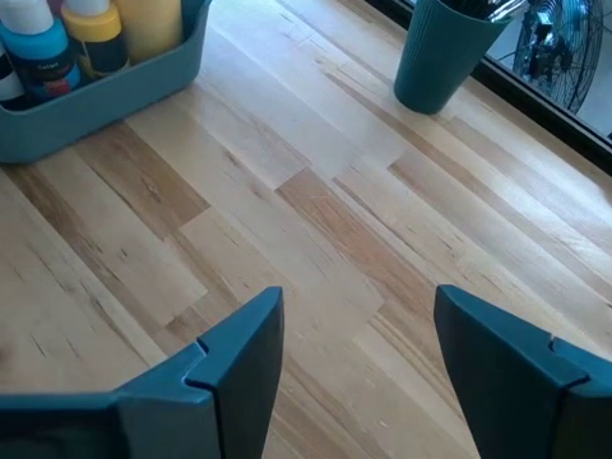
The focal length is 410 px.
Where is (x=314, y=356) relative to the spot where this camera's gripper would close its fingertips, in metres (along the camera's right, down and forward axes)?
(-0.011, 0.061, 0.152)

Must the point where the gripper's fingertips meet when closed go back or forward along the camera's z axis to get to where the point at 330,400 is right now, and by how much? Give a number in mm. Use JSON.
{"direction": "forward", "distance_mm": 139}

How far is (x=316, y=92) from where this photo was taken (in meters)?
0.386

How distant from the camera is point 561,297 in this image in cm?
31.3

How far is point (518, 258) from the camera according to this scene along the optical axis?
32.6 centimetres

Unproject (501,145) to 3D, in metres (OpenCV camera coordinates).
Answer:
(0.191, -0.082, 0.392)

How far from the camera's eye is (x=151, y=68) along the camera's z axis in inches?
12.02

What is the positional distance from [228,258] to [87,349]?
9.8 centimetres

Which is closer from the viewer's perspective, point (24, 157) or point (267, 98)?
point (24, 157)

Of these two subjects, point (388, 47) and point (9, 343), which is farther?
point (388, 47)

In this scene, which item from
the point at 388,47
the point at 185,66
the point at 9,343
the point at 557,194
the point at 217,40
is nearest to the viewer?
the point at 9,343

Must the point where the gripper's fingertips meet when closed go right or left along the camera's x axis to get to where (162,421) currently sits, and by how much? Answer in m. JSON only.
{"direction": "left", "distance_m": 0.031}

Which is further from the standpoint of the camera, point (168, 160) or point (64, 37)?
point (168, 160)

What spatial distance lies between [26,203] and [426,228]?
28.7 centimetres

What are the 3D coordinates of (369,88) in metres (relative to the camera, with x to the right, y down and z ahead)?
(0.062, -0.138, 0.402)

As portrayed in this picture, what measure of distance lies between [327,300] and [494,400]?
0.682 feet

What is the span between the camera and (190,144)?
33.1 cm

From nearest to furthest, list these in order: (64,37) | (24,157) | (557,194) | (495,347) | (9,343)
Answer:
1. (495,347)
2. (9,343)
3. (64,37)
4. (24,157)
5. (557,194)

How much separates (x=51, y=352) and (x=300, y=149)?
223 millimetres

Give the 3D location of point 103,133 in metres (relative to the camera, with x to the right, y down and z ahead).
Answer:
(-0.154, -0.074, 0.322)

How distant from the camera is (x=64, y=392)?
22.9 centimetres

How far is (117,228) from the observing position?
28.4 cm

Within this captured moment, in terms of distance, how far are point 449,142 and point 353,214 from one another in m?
0.135

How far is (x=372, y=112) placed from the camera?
0.384m

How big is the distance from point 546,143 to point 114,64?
39.6 cm

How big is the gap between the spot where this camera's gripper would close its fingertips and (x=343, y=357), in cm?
16.7

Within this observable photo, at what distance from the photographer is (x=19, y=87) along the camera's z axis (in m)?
0.278
